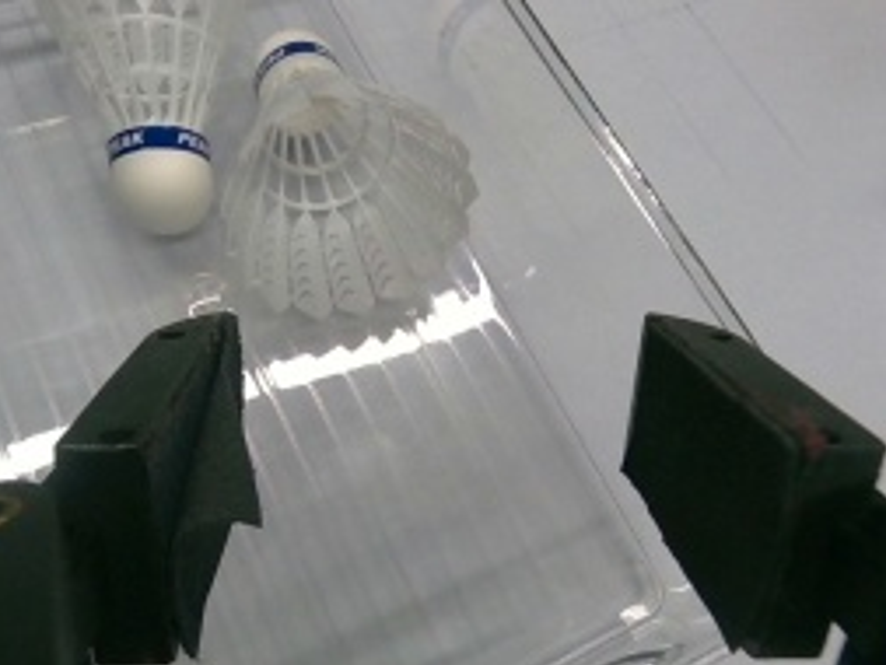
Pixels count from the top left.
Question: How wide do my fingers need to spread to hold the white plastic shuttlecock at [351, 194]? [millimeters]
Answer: Maybe 61 millimeters.

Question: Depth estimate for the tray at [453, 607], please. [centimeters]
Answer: I'd estimate 18.8 centimeters.

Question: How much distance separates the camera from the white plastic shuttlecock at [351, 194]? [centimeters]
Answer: The camera is 21.4 centimeters from the white plastic shuttlecock at [351, 194].

